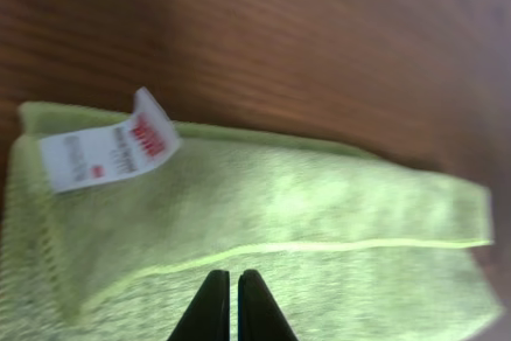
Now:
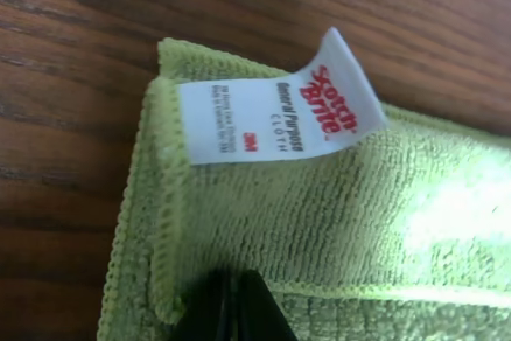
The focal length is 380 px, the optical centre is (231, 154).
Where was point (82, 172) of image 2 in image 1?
out of view
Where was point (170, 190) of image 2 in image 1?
[42, 214]
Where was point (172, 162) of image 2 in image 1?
[40, 194]
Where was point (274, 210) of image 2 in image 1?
[128, 224]
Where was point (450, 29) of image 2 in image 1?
[273, 82]
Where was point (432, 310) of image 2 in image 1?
hidden
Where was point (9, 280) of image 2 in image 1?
out of view
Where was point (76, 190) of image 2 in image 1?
out of view
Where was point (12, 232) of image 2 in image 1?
out of view
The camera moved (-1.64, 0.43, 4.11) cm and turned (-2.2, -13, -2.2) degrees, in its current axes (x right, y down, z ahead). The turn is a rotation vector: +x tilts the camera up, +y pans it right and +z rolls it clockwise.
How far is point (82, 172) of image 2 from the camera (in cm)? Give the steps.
Same point in image 1: out of view, so can't triangulate
Depth by eye ≈ 8.6 cm
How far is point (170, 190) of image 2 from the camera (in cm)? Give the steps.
Same point in image 1: (42, 214)
Lens distortion: small
With the camera's turn undone = (42, 214) rotated by (2.2, 13, 2.2) degrees = (139, 190)
Parallax in x = 139 - 170 = -31 px
Pixels from centre = 139 - 231 = -92 px
Depth = (focal length * move right - pixels from centre * move ahead) / parallax = (380 * (-1.64) - (-92) * 4.11) / (-31) = (-623.2 - (-378.12)) / (-31) = -245.08 / (-31) = 7.9 cm
